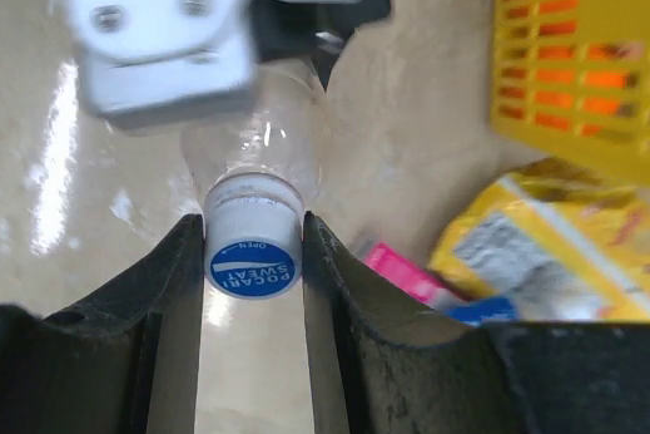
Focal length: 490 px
1. If the image centre were the origin and the x-axis pointed left, would the yellow snack packet at (554, 236)'s x value be positive or negative?
Options: positive | negative
negative
2. I want a half-size crop that includes the part of the yellow basket at (570, 95). Which half do I discard, left or right?
Options: left | right
left
3. To keep clear of the yellow snack packet at (554, 236), should the operator jog the gripper to the left or right, as seen in the camera image?
Options: left | right
left
